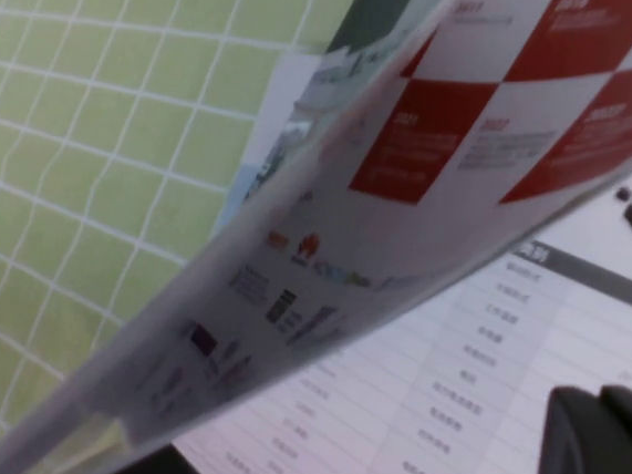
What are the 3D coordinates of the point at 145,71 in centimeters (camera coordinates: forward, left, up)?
(36.9, 9.2, 8.9)

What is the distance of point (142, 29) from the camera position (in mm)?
377

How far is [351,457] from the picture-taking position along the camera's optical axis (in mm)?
248

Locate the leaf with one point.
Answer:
(449, 121)

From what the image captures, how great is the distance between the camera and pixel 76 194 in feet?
1.226

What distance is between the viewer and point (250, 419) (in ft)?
0.906

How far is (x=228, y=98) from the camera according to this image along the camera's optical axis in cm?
33.7

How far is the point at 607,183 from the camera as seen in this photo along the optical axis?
0.235 metres

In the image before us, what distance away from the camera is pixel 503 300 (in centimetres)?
24.1

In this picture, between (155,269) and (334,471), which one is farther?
(155,269)

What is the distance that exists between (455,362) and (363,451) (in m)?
0.047

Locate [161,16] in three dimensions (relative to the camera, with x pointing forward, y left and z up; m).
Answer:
(0.372, 0.084, 0.120)

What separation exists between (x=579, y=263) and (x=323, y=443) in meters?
0.115

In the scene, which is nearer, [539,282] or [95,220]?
[539,282]

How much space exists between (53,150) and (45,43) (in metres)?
0.074

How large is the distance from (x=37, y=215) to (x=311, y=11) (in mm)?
193

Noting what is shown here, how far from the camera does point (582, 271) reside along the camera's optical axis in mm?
231

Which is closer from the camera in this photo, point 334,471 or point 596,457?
point 596,457
